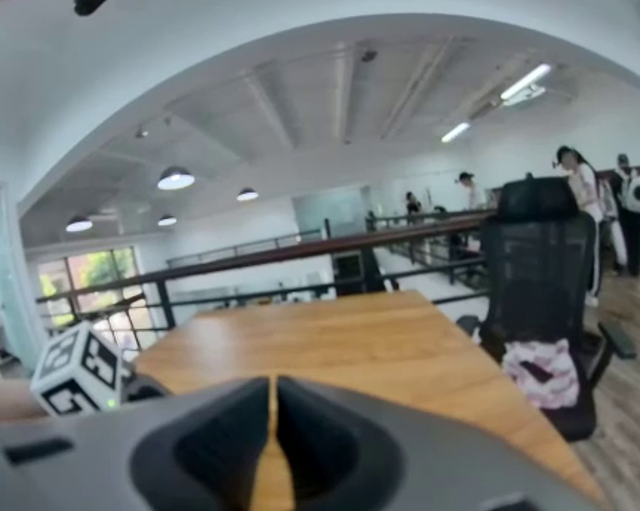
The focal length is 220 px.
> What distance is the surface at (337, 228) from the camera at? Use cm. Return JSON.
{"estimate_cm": 697}
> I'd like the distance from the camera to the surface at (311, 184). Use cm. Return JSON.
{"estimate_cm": 648}
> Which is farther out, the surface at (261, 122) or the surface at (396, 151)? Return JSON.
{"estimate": "surface at (396, 151)"}
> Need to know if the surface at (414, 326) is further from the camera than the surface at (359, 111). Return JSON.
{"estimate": false}
